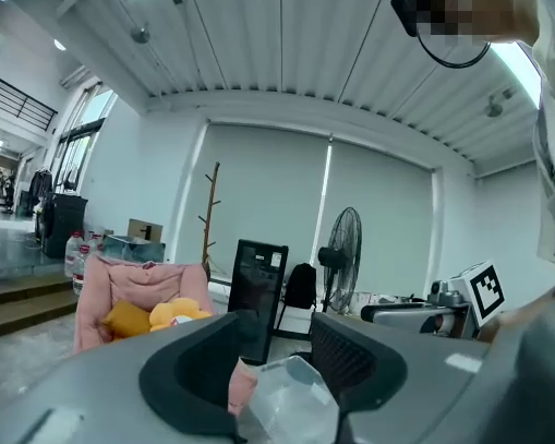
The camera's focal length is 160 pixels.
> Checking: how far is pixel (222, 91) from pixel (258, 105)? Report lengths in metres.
0.56
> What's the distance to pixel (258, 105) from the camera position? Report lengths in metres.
1.82
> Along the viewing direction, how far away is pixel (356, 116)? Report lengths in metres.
1.78
